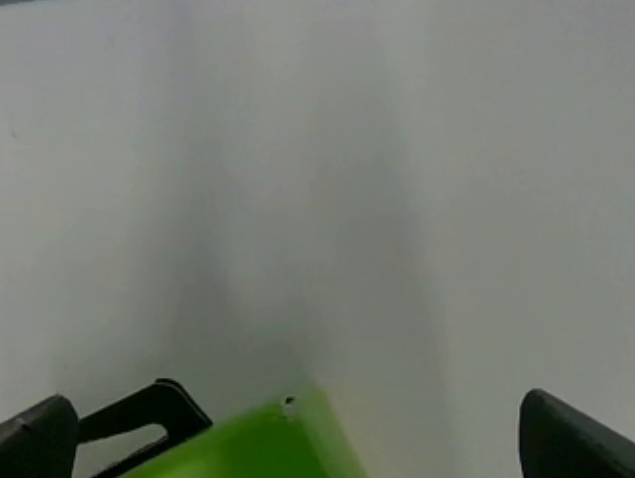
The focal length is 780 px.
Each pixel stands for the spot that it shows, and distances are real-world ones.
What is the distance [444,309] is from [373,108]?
55mm

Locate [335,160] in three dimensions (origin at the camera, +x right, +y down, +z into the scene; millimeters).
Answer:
(5, -20, 204)

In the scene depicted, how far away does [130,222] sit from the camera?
0.676 feet

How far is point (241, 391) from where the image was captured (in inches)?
7.88

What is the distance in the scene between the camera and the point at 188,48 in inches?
8.23

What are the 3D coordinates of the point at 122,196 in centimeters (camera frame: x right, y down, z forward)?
(-5.2, -1.1, 20.7)

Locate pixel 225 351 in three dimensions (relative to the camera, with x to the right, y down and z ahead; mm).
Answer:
(-24, 29, 201)

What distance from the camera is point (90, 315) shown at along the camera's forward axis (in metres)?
0.205

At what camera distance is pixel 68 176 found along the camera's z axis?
209 millimetres

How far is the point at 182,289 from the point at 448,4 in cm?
10.0

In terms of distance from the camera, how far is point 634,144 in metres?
0.198

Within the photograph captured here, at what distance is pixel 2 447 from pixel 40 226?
10.8cm

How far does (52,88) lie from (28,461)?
0.122m

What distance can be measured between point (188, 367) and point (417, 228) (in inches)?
2.73

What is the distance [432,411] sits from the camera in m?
0.196

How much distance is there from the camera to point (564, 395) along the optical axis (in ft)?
0.637

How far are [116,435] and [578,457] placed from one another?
9.2cm

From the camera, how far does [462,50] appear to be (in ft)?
0.668
